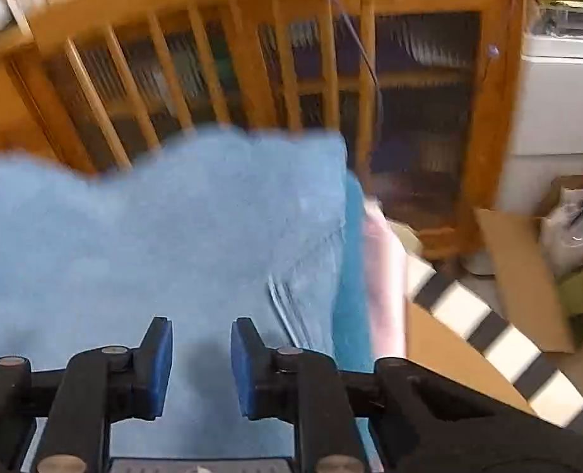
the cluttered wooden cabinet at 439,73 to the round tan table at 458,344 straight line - 52.6cm
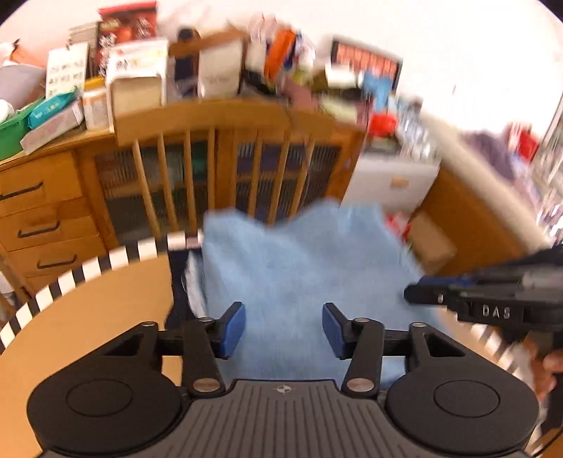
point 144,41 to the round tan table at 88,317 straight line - 53.1cm
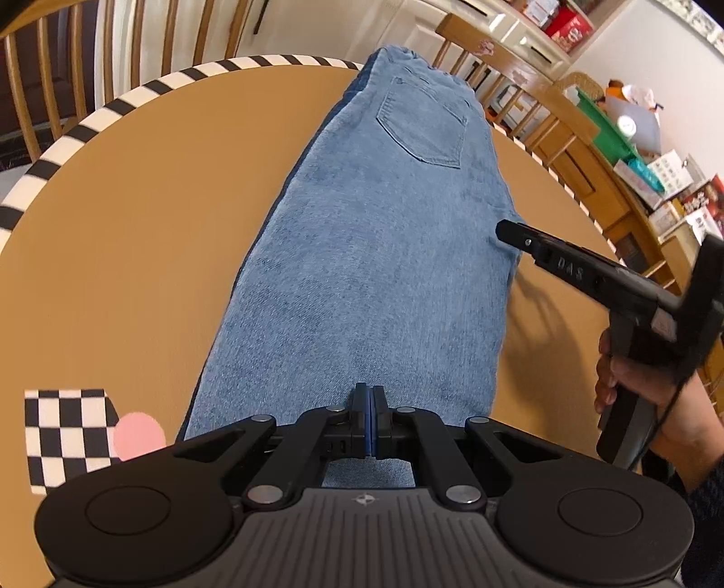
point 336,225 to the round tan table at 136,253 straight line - 10.8cm
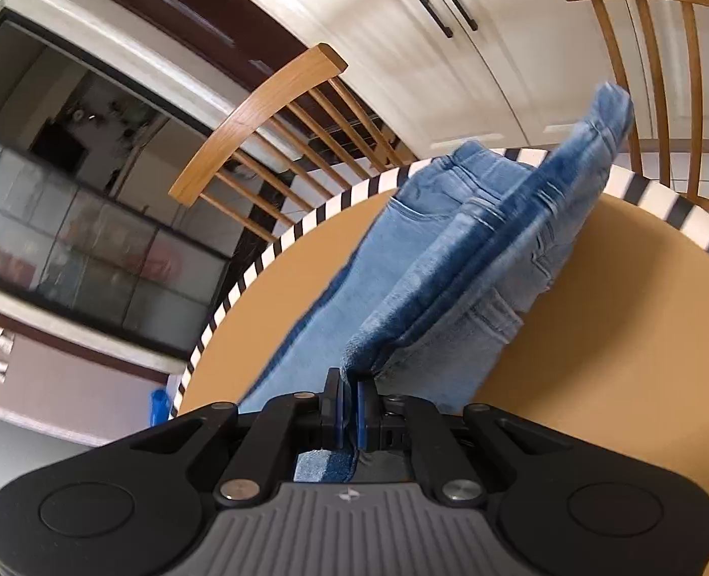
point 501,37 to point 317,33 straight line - 48.9cm
